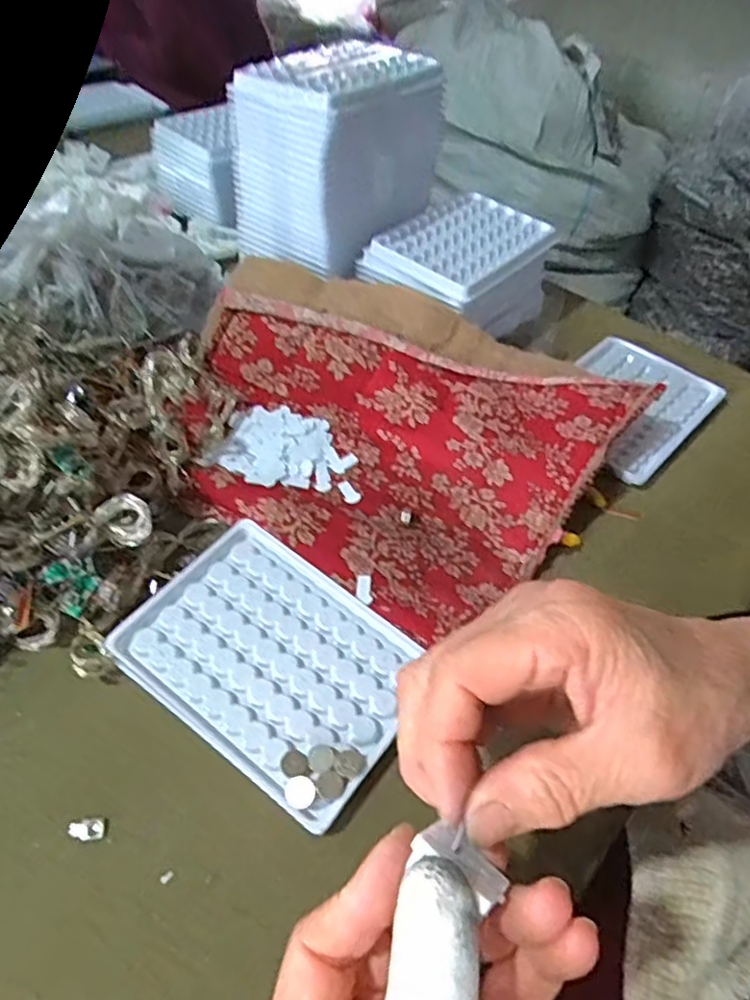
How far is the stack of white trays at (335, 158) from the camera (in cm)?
47.4
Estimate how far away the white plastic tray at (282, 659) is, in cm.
30.8
